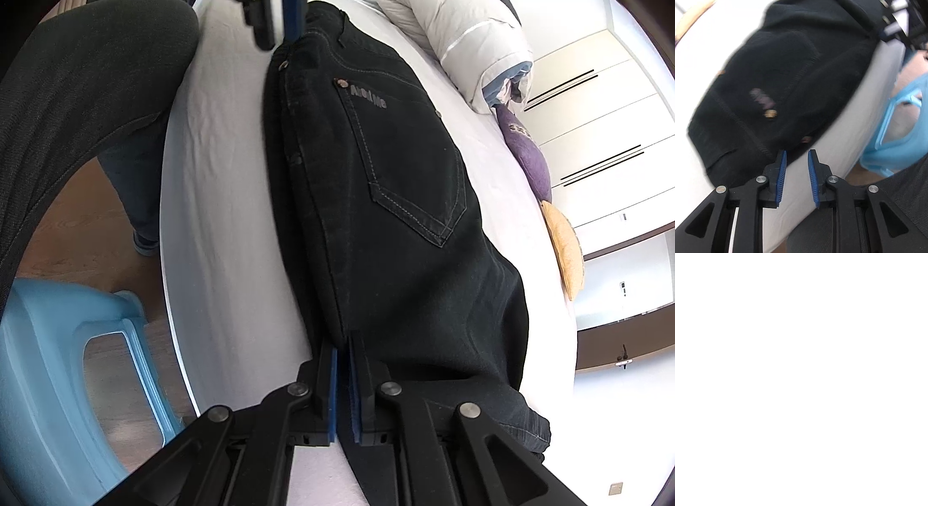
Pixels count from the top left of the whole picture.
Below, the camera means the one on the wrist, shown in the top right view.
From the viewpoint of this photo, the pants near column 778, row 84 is 13.7 centimetres away.
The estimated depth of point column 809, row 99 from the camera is 13.0 centimetres.
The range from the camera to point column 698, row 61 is 27.3 centimetres.
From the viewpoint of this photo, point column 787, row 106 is 13.0 centimetres away.
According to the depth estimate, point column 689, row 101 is 24.2 centimetres from the camera.
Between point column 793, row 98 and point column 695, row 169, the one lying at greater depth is point column 695, row 169.
